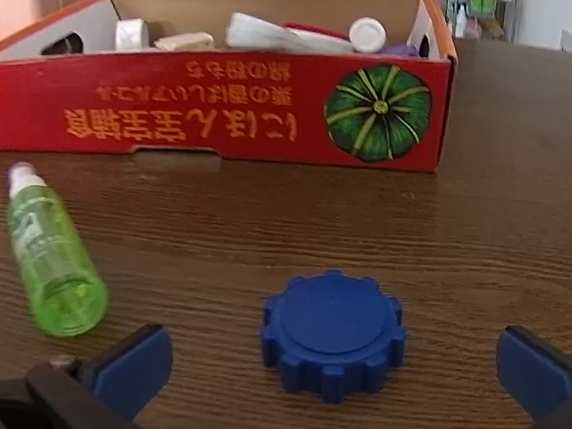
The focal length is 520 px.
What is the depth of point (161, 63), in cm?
27.7
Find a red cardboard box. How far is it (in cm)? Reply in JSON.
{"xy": [210, 116], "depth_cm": 29.7}
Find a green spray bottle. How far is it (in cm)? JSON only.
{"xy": [53, 256], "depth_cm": 18.8}
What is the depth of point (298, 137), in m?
0.300
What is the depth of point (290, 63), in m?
0.273
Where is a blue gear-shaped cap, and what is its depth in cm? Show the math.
Pixel: (334, 343)
Endpoints: (260, 336), (405, 336)
Size in the image = 405 - 260 = 145 px
Real size ≈ 5.1 cm
Depth = focal length · real size / size in the image = 520 · 5.1 / 145 = 18.3 cm
